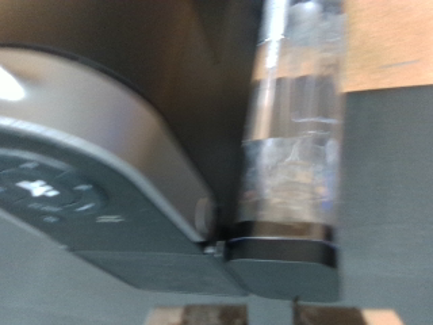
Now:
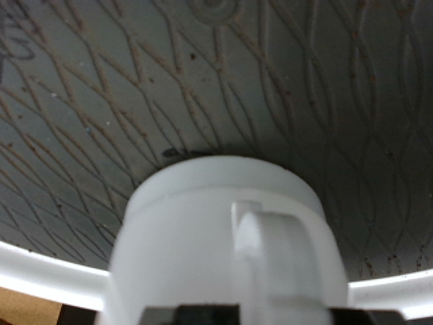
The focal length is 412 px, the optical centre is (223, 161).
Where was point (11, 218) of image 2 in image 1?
out of view
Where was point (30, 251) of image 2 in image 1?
out of view
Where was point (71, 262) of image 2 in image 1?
out of view
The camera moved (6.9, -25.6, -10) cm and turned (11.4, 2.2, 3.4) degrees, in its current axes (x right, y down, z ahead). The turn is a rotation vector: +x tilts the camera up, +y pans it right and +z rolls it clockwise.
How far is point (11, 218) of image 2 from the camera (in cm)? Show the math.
In image 1: out of view, so can't triangulate
Estimated depth ~ 14.7 cm
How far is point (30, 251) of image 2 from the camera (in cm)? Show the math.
In image 1: out of view, so can't triangulate
Estimated depth ~ 16.2 cm
